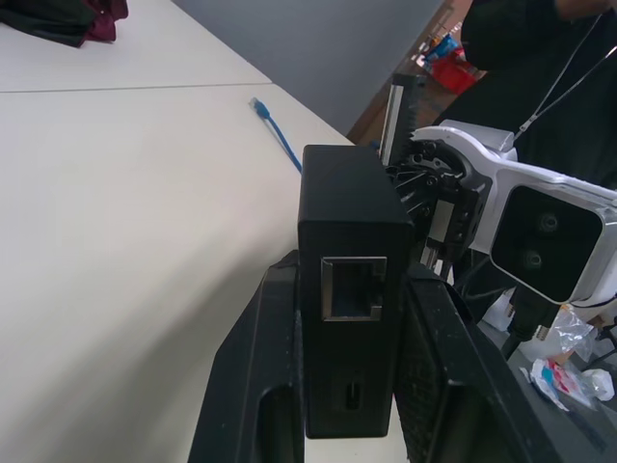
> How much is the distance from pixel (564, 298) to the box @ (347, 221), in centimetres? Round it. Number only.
12
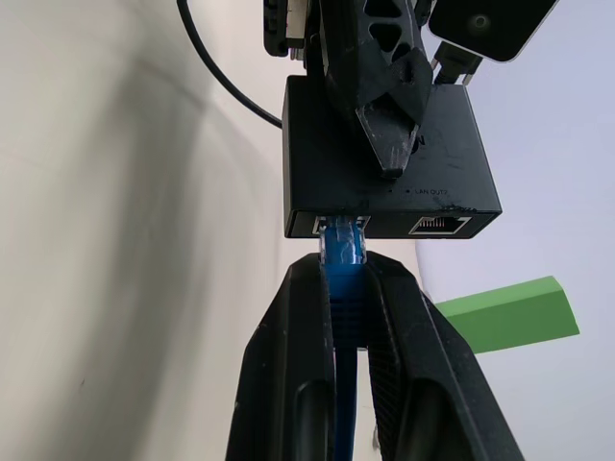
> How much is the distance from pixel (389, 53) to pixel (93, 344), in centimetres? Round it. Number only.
13
